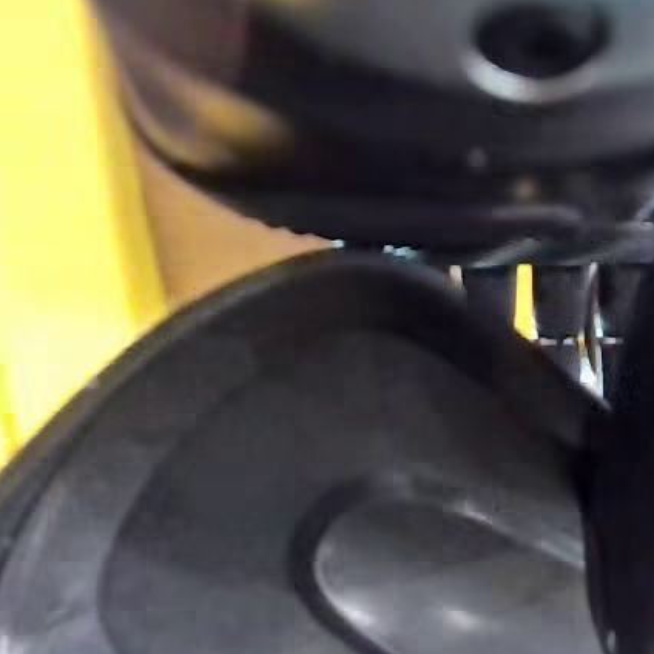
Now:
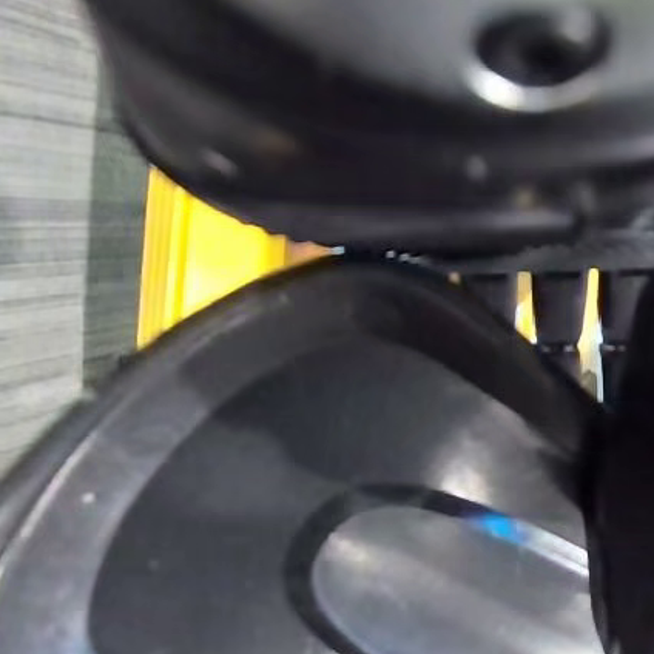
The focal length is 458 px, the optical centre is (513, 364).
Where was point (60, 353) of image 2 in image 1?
out of view
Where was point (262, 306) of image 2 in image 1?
moved
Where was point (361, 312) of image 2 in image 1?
moved
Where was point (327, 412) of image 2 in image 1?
moved
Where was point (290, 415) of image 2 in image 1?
moved
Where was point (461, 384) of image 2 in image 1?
moved
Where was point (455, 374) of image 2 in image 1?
moved
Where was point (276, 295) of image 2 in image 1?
moved
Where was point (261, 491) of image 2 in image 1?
moved
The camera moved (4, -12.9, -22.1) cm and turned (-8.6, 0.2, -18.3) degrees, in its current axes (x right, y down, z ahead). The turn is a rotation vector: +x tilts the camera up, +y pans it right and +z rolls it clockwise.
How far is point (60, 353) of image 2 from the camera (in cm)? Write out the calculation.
Match in image 1: out of view, so can't triangulate
Depth: about 76.1 cm
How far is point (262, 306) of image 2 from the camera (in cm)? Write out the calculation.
Match in image 1: it moved, so can't triangulate
Depth: about 7.5 cm
